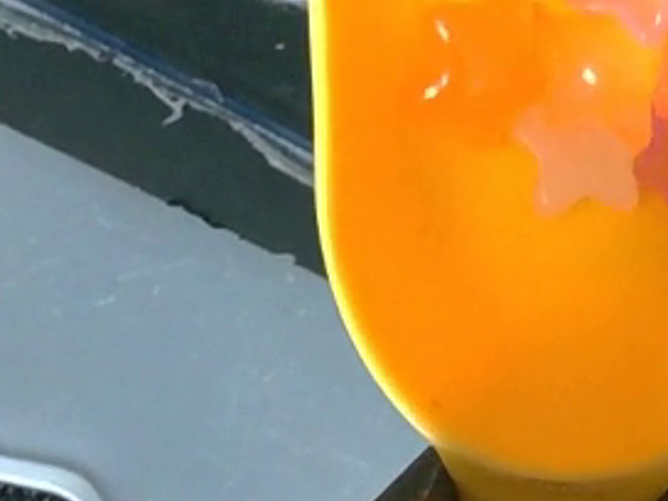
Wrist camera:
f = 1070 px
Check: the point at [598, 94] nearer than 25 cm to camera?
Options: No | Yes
Yes
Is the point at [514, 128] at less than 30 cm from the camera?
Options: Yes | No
Yes
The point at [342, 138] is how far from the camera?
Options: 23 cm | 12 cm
12 cm
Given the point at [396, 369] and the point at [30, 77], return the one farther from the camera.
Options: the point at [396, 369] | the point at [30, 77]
the point at [30, 77]
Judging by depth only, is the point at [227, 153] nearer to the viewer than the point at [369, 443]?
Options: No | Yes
Yes
